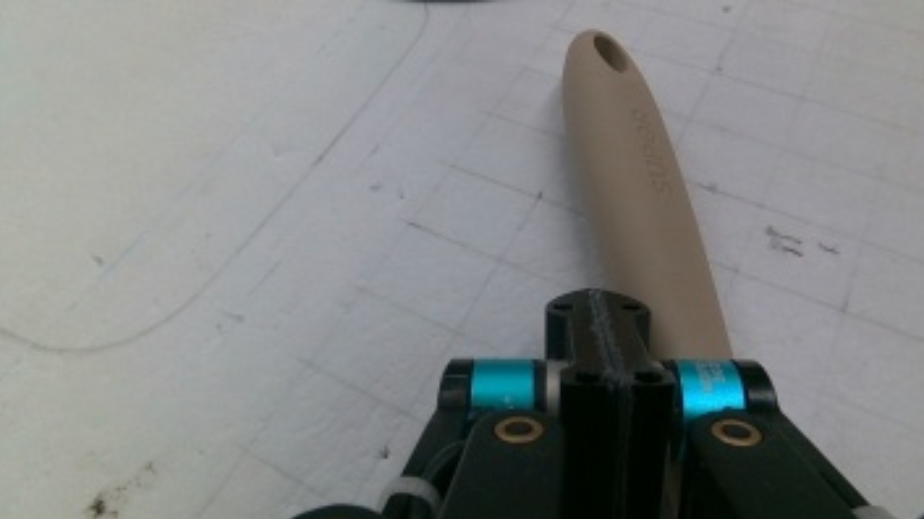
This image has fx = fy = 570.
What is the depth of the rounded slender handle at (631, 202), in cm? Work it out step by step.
Real size: about 1.9 cm
Opposite edges: (591, 216), (683, 186)
Size in pixels = sqrt((683 - 591)^2 + (216 - 186)^2) = 97 px
Distance from the camera = focal length * real size / size in pixels = 570 * 1.9 / 97 = 11.2 cm
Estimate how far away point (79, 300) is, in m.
0.126
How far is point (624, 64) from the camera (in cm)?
13.4
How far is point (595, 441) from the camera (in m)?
0.074
